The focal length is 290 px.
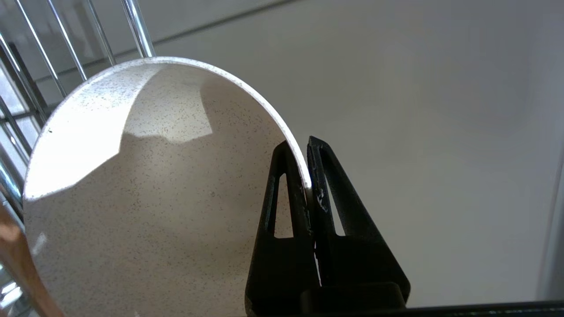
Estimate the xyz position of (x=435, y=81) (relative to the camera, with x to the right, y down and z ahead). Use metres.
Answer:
(0.091, -0.049, 0.171)

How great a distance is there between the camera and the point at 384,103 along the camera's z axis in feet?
0.636

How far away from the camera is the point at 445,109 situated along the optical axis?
6.92 inches

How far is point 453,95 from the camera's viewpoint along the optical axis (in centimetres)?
17.0

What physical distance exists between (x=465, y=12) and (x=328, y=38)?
0.079m

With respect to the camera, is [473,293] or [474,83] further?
[473,293]

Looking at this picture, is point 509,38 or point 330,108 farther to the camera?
point 330,108

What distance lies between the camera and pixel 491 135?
0.168 meters

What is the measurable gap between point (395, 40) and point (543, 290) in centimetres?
19.2

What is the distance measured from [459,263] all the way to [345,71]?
6.52 inches

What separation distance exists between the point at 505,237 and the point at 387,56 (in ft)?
0.467

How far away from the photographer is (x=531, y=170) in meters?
0.165

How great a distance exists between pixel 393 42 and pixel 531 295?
195mm

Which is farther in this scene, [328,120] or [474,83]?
[328,120]

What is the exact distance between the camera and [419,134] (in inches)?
7.52

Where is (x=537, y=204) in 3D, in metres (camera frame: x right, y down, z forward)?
(0.152, 0.024, 0.172)

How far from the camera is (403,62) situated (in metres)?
0.176

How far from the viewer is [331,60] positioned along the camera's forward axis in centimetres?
20.1

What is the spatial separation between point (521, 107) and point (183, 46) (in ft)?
0.851

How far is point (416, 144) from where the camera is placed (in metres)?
0.195

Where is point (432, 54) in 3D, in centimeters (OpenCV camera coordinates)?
(8.7, -6.4, 16.6)
